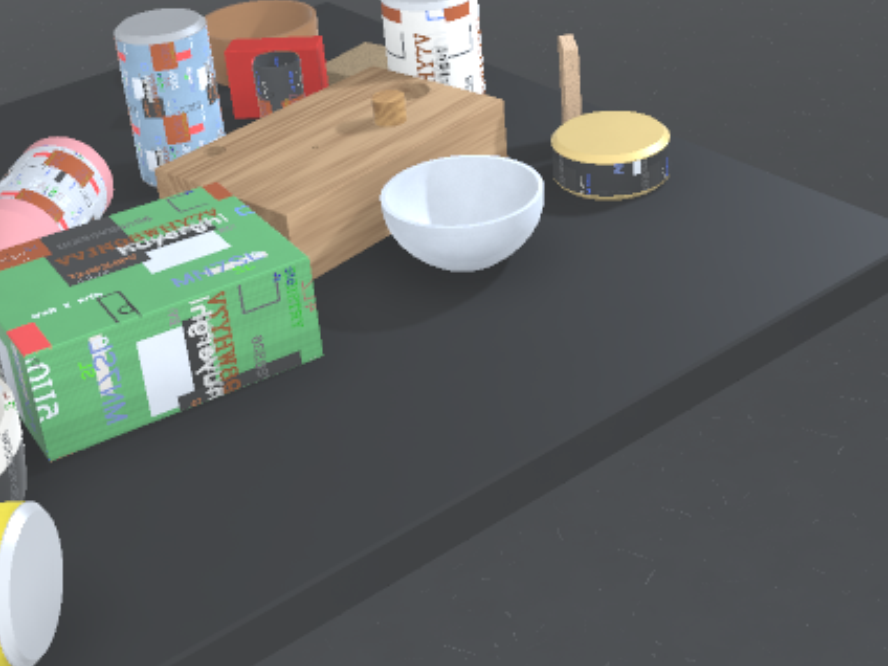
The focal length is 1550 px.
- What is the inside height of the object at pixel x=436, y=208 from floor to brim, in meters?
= 0.044
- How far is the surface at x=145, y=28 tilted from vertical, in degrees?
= 88
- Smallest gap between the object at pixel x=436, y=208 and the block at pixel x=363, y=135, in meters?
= 0.009
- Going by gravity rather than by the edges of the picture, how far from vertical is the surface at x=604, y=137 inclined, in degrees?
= 90
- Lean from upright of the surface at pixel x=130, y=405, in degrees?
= 0
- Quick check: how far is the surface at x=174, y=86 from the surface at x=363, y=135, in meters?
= 0.144
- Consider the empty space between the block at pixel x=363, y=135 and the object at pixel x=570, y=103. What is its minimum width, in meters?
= 0.047
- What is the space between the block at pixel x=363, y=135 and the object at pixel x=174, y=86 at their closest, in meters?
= 0.038
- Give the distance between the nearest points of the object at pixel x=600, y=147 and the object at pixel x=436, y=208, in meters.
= 0.050
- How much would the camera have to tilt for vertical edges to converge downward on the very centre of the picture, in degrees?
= 59
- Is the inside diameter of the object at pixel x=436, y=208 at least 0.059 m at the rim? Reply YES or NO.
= YES
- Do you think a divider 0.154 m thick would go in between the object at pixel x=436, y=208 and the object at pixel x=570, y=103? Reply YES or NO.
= NO
